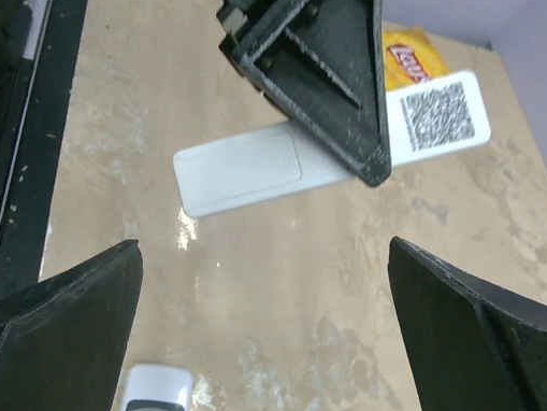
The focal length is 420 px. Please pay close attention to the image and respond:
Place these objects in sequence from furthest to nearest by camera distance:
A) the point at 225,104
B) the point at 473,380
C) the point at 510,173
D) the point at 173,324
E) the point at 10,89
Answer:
the point at 510,173 > the point at 225,104 > the point at 10,89 > the point at 173,324 > the point at 473,380

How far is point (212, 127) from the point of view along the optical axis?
0.480m

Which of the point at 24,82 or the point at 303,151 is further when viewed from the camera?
the point at 24,82

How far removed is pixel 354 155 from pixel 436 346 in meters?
0.101

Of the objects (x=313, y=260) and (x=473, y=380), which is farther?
(x=313, y=260)

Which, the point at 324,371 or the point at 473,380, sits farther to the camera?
the point at 324,371

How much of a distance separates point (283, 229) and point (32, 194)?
0.248 meters

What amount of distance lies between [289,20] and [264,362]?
30.7 centimetres

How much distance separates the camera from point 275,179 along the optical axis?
202mm

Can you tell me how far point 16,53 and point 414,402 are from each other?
534 mm

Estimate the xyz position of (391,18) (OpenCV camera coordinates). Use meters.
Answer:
(0.206, -0.325, 0.728)

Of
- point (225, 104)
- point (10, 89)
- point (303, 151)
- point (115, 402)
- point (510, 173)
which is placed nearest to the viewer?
point (303, 151)

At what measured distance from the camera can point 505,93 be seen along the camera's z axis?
0.732m

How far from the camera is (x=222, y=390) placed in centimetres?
36.6

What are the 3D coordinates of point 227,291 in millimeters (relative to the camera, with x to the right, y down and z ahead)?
(-44, 81, 405)

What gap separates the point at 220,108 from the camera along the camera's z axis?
49.6 cm

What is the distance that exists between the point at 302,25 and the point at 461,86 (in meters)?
0.077

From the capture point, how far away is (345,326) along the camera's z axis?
433 mm

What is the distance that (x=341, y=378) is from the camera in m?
0.409

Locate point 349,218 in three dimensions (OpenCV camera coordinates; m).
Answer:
(0.088, 0.015, 0.493)

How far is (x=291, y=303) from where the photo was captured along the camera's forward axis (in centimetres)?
42.3

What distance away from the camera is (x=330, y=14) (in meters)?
0.186

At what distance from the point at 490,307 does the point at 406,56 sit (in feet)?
1.995
